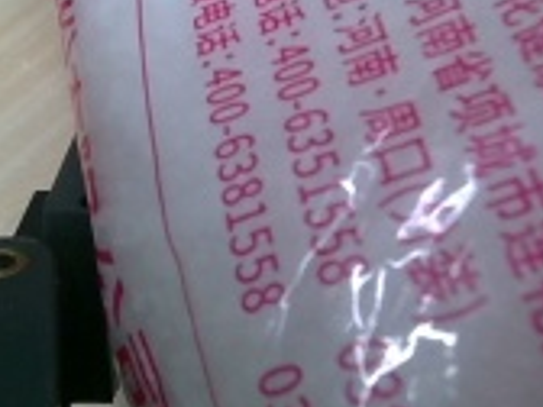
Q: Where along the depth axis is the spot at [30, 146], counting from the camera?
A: Estimated at 15.0 cm.
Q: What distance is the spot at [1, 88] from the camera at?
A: I'd estimate 15.8 cm.
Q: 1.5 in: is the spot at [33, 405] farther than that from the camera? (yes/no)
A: Yes.
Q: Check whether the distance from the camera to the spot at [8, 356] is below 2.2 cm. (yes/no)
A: No.
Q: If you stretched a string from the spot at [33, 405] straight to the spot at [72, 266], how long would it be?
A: That's roughly 2.8 cm.
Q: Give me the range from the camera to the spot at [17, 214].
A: About 14.3 cm from the camera.
